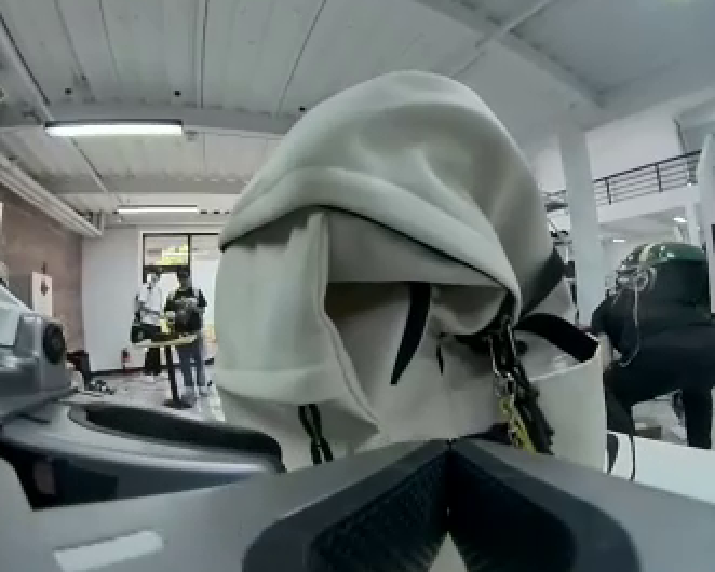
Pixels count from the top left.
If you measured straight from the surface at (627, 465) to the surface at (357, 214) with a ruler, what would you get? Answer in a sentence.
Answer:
Measured point to point, the surface at (627, 465) and the surface at (357, 214) are 423 mm apart.
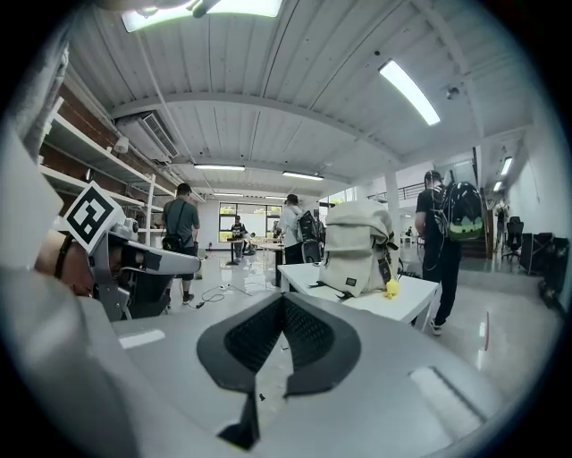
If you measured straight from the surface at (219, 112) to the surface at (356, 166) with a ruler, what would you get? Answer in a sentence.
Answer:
Measured point to point, the surface at (219, 112) and the surface at (356, 166) are 3522 mm apart.
